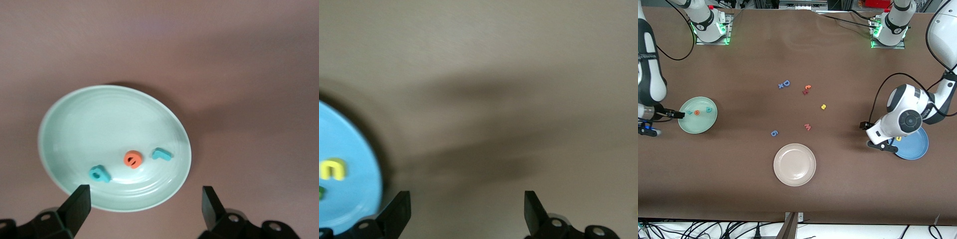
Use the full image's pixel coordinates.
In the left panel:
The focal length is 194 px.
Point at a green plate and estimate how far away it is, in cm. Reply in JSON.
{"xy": [115, 99], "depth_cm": 23.7}
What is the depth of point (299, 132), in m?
0.256
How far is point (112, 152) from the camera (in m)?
0.274
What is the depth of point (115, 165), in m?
0.284
